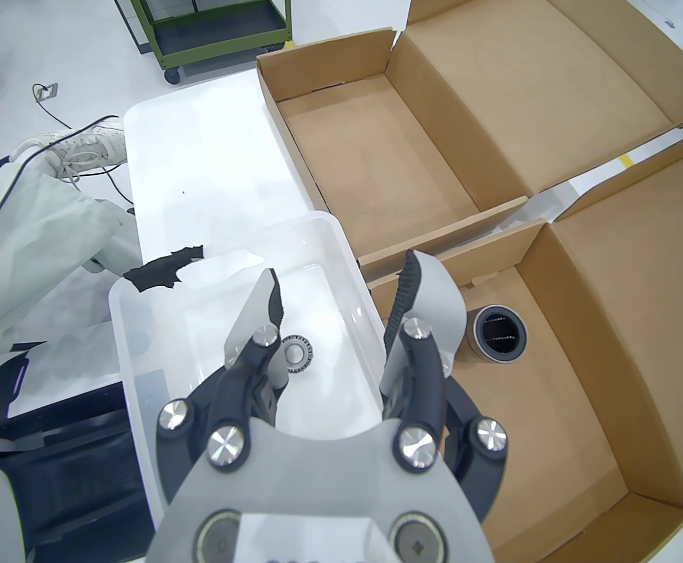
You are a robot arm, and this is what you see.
Q: Tell me the distance between point 318,546 and point 517,457. Give it in cm. Leave out the unit.
A: 31.1
Q: Point 137,28 is how far from the camera (cm)? Leave out the unit.
A: 117.5
Q: Report the depth value at point 318,546. Give it in cm. Leave out the unit.
A: 4.1
